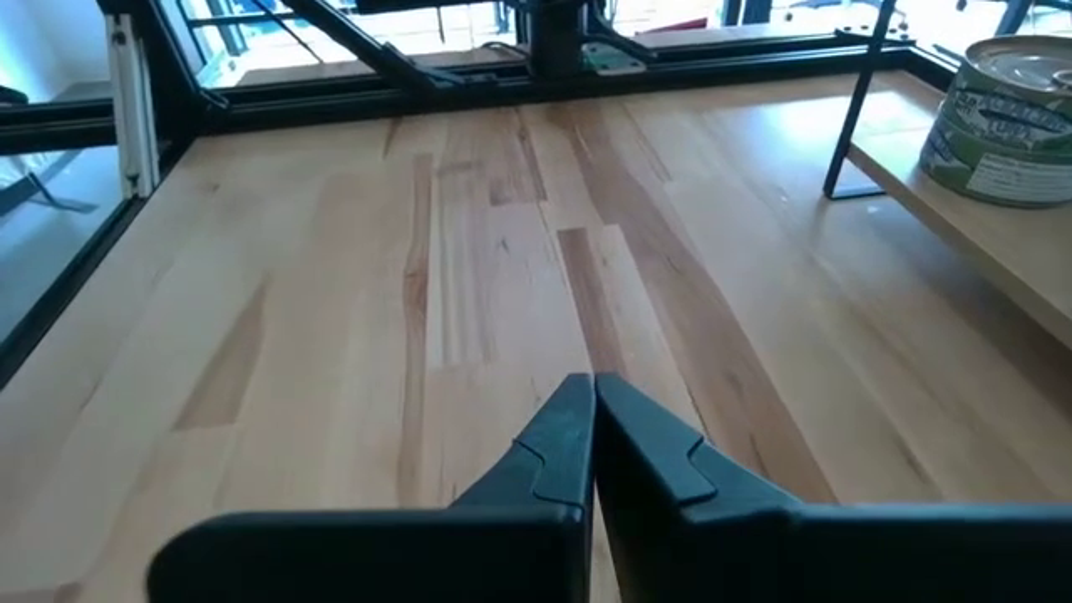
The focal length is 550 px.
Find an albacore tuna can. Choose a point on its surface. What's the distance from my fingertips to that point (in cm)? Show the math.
Where the fingertips would meet: pixel (600, 396), depth ≈ 10.9 cm
Albacore tuna can: pixel (995, 156), depth ≈ 29.0 cm
Forward = object depth − fingertip depth = 29.0 − 10.9 = 18.1 cm
Right of the fingertips ≈ 23.0 cm
Down from the fingertips ≈ -9.7 cm
Total distance = √(forward² + right² + down²) = √(18.1² + 23.0² + (-9.7)²) = 30.8 cm
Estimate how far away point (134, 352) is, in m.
0.305
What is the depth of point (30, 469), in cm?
25.1
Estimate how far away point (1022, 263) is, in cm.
26.9
